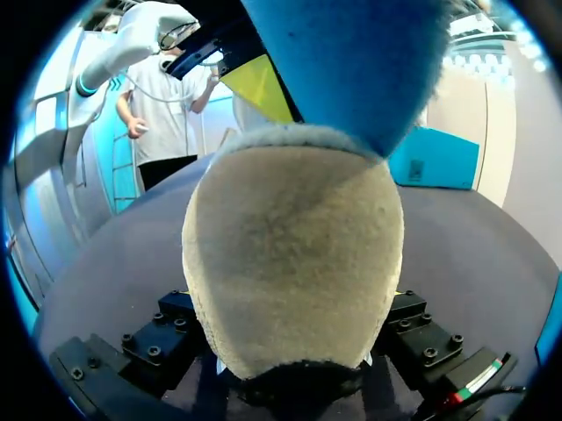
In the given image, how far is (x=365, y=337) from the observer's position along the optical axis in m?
0.051

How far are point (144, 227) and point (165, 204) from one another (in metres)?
0.086

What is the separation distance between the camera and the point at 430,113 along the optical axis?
1431 mm

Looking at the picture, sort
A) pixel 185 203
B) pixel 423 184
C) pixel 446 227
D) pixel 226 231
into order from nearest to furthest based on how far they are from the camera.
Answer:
1. pixel 226 231
2. pixel 446 227
3. pixel 185 203
4. pixel 423 184

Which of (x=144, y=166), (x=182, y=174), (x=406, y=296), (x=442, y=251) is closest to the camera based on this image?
(x=406, y=296)

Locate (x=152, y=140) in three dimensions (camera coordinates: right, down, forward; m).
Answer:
(-0.602, -0.322, 0.574)

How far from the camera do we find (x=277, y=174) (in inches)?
1.84

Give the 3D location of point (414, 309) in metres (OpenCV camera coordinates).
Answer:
(0.054, 0.042, 0.062)

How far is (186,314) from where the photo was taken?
6.1cm

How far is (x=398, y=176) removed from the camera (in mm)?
359

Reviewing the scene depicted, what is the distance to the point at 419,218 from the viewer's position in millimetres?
231

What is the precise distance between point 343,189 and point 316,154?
12 millimetres

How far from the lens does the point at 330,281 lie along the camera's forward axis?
1.86 inches

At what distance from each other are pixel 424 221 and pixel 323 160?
0.850 ft

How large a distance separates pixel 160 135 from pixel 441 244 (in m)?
0.951

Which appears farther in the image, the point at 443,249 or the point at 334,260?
the point at 443,249

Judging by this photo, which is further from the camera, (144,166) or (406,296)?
(144,166)

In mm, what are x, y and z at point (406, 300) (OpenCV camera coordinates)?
(52, 39, 67)

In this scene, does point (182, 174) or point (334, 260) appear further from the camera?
point (182, 174)

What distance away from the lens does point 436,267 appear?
14.6 centimetres

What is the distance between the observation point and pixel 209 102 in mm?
1490

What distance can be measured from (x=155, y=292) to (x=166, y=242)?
0.086 metres
